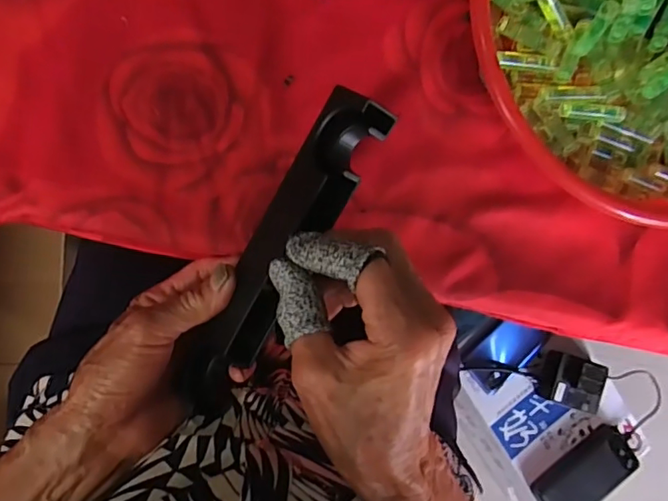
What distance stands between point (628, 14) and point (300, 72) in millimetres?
200

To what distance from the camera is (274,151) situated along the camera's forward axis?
12.30 inches

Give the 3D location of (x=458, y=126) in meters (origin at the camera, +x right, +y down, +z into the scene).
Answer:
(0.076, -0.077, 0.342)

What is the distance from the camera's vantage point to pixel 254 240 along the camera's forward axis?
296 mm

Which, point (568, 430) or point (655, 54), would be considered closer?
point (655, 54)

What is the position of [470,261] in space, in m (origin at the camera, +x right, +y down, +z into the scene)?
(0.083, 0.007, 0.337)

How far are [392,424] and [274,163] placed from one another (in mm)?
161

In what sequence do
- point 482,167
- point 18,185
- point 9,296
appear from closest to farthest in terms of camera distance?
point 18,185 < point 482,167 < point 9,296

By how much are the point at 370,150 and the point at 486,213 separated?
8.3 centimetres

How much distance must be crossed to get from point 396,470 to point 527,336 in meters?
0.57

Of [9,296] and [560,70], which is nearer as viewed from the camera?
[560,70]

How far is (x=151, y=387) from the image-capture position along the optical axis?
0.931ft

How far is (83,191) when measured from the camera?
0.28m

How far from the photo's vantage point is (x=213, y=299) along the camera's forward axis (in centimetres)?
28.9

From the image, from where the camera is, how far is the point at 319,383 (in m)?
0.24

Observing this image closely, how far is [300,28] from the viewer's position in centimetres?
32.3

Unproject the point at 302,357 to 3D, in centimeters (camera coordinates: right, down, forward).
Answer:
(-1.5, 4.9, 24.3)

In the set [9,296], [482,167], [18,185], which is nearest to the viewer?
[18,185]

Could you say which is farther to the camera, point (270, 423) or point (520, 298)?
point (520, 298)

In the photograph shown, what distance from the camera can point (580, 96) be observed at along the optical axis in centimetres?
35.1

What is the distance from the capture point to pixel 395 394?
0.23 metres

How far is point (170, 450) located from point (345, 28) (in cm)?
26.9

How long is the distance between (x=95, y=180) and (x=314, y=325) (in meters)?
0.15
